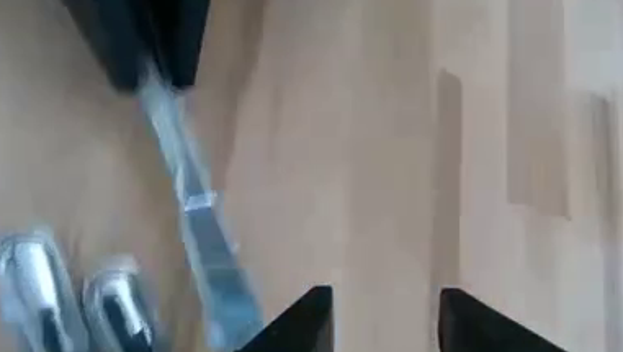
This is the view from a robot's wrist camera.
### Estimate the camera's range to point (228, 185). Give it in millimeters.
Looks like 197 mm.

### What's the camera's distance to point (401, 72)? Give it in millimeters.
It's about 245 mm away.

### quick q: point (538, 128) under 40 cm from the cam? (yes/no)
yes

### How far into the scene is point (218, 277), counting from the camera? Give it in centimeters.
Its depth is about 18.6 cm.

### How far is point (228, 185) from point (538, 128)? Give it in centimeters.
17.0 cm

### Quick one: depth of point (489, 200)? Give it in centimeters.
24.7 cm or so.

